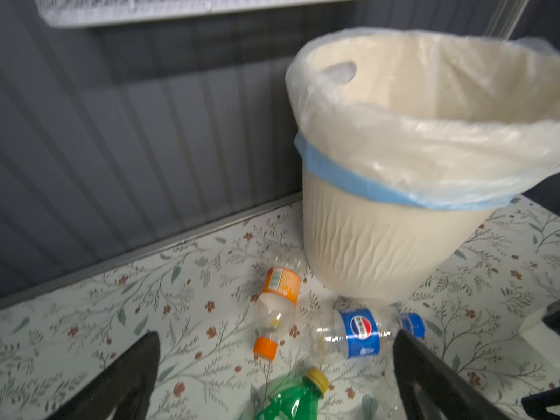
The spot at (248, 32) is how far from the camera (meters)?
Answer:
That's 0.342 m.
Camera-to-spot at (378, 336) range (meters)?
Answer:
Approximately 0.304 m.
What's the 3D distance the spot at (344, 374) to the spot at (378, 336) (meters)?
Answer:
The distance is about 0.073 m.
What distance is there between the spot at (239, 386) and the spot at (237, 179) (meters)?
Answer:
Estimated: 0.337 m.
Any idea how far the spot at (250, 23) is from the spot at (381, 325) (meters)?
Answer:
0.427 m
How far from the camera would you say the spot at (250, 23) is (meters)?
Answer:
Approximately 0.336 m.
